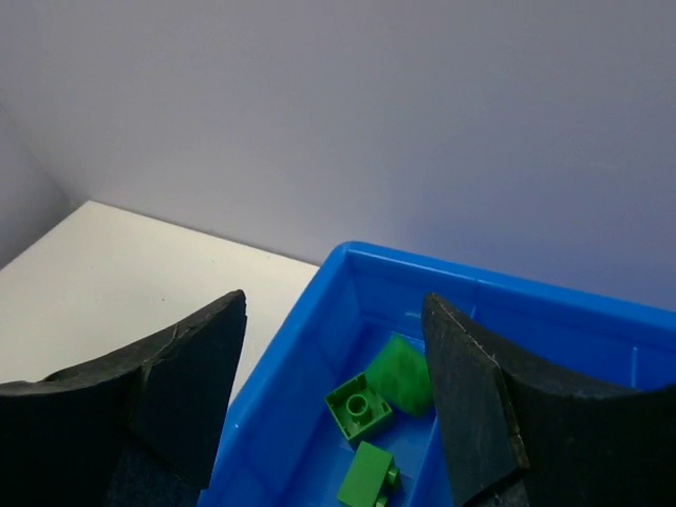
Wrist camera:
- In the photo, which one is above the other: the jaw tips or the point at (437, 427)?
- the jaw tips
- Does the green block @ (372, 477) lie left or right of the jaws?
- right
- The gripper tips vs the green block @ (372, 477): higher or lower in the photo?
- higher
